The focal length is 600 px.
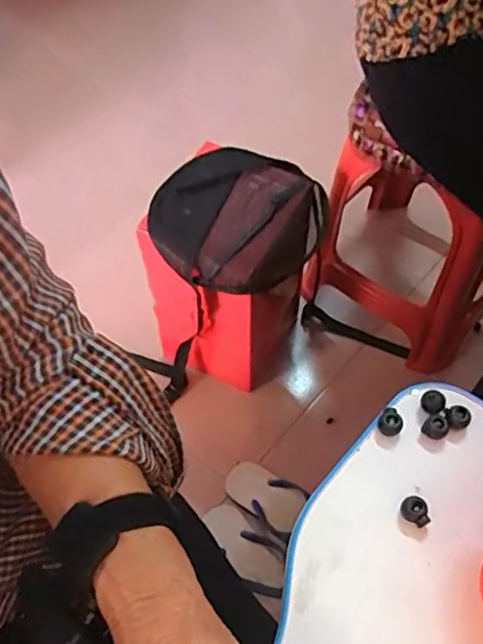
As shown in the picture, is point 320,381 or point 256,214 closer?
point 256,214

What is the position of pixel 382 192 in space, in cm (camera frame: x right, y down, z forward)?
(30.9, -27.1, 138.6)

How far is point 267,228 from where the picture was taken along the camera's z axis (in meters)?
0.925

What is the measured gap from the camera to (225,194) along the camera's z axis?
0.960 metres

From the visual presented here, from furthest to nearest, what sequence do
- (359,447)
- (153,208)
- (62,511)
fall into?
(153,208) > (359,447) > (62,511)

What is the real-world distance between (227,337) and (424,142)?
0.472 m

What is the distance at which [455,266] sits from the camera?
0.976m

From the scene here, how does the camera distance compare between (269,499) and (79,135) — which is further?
(79,135)

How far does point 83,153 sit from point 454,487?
6.643 ft

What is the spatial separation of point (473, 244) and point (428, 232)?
449mm

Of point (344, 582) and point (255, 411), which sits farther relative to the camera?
point (255, 411)

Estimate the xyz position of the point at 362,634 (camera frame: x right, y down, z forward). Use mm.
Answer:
(68, 175, 307)

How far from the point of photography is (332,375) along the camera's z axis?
3.857 ft

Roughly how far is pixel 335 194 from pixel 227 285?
307mm

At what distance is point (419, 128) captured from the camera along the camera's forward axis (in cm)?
86.3

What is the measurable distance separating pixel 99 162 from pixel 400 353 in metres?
1.385

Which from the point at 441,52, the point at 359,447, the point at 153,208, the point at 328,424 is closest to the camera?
the point at 359,447

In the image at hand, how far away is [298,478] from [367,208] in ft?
2.220

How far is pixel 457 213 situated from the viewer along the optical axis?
90.8 cm

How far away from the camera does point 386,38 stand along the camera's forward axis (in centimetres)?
77.4

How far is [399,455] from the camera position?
0.371 meters

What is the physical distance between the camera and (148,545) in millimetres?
284

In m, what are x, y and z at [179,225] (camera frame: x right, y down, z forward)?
(-0.091, -0.134, 0.924)
